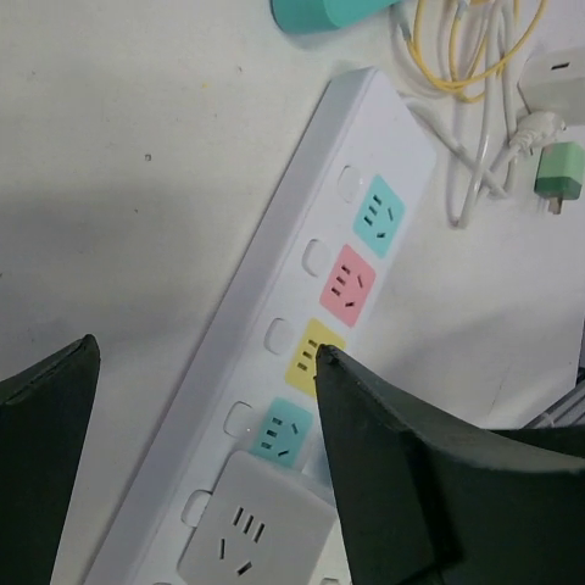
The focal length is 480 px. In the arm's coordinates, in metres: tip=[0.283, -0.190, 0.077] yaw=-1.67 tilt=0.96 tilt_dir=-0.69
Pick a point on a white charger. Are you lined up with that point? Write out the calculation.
White charger: pixel (569, 82)
Where the gripper would land if it went straight down: (112, 319)
Offset right in the image ~ 0.359 m
Offset up in the image ~ 0.155 m
Image right, in the arm's axes = (cos(yaw), sin(yaw)) = (cos(-1.67), sin(-1.67)) = (-0.099, -0.995)
Image up, in the arm's axes = (-sin(yaw), cos(yaw)) = (0.995, -0.099)
Move = offset right * image right + offset up * image up = 0.359 * (-0.099, -0.995) + 0.155 * (0.995, -0.099) = (0.119, -0.373) m
Target = tip + move = (0.283, -0.190) + (0.119, -0.373) = (0.402, -0.563) m
Distance to move = sqrt(0.119**2 + (-0.373)**2) = 0.392 m
Lined up (within 0.02 m)? 0.392 >= 0.02, so no
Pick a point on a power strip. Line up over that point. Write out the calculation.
Power strip: pixel (304, 291)
Where the gripper would land if it went straight down: (112, 319)
Offset right in the image ~ 0.081 m
Offset up in the image ~ 0.010 m
Image right, in the arm's axes = (cos(yaw), sin(yaw)) = (cos(-1.67), sin(-1.67)) = (-0.099, -0.995)
Image up, in the arm's axes = (-sin(yaw), cos(yaw)) = (0.995, -0.099)
Move = offset right * image right + offset up * image up = 0.081 * (-0.099, -0.995) + 0.010 * (0.995, -0.099) = (0.002, -0.082) m
Target = tip + move = (0.283, -0.190) + (0.002, -0.082) = (0.285, -0.272) m
Distance to move = sqrt(0.002**2 + (-0.082)**2) = 0.082 m
Lined up before moving (within 0.02 m)? 0.082 >= 0.02, so no
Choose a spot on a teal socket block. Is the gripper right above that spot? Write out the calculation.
Teal socket block: pixel (297, 17)
Where the gripper would land if it went straight down: (112, 319)
Offset right in the image ~ 0.084 m
Offset up in the image ~ 0.136 m
Image right, in the arm's axes = (cos(yaw), sin(yaw)) = (cos(-1.67), sin(-1.67)) = (-0.099, -0.995)
Image up, in the arm's axes = (-sin(yaw), cos(yaw)) = (0.995, -0.099)
Move = offset right * image right + offset up * image up = 0.084 * (-0.099, -0.995) + 0.136 * (0.995, -0.099) = (0.127, -0.097) m
Target = tip + move = (0.283, -0.190) + (0.127, -0.097) = (0.410, -0.287) m
Distance to move = sqrt(0.127**2 + (-0.097)**2) = 0.160 m
Lined up (within 0.02 m)? 0.160 >= 0.02, so no
